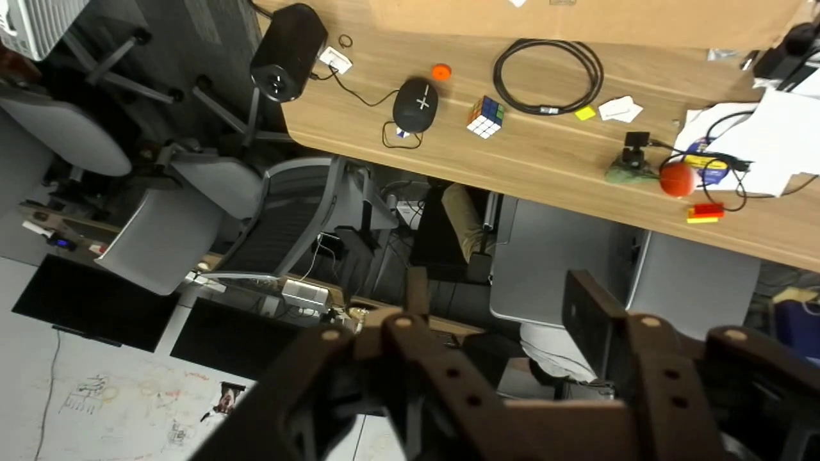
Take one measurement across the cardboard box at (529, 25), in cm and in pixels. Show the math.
True size: about 46.1 cm
Edge pixels: (378, 25), (792, 25)
Apparent size = 792 - 378 = 414 px
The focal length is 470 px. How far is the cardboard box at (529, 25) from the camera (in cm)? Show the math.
Distance = focal length * true size / apparent size = 470 * 46.1 / 414 = 52.3 cm
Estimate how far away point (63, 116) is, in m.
2.079
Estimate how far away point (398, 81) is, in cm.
110.1
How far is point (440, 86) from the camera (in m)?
1.079
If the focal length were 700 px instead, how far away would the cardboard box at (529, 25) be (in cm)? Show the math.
Distance = focal length * true size / apparent size = 700 * 46.1 / 414 = 77.9 cm
